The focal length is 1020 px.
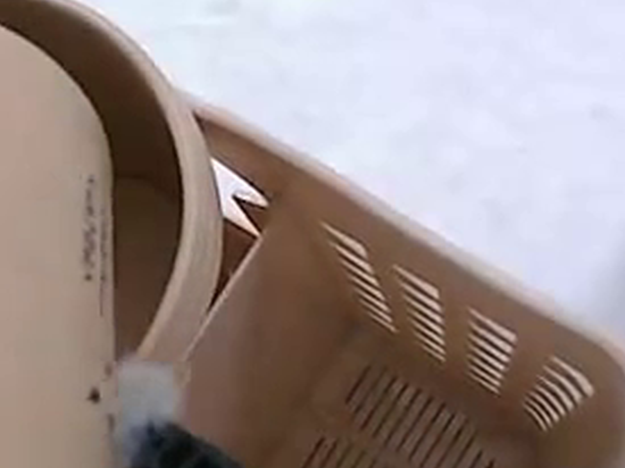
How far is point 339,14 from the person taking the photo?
1.154 ft

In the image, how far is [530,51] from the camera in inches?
13.31

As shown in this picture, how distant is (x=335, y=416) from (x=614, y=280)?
0.295 feet

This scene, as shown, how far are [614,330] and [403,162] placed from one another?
0.080 metres

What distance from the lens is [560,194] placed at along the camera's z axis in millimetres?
325

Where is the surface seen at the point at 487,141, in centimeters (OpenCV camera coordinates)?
(5.4, -2.9, 33.3)

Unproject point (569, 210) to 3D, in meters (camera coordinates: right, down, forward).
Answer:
(0.076, -0.007, 0.324)

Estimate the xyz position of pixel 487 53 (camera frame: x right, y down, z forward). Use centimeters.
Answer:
(5.5, -5.7, 34.0)

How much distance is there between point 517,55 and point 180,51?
4.39 inches

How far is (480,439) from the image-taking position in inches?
11.87

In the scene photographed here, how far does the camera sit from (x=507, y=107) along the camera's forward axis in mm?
335

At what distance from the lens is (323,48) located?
0.350 m

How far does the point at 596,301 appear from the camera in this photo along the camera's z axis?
0.315 metres

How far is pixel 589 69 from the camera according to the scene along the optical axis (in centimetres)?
33.4

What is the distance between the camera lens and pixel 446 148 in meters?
0.335
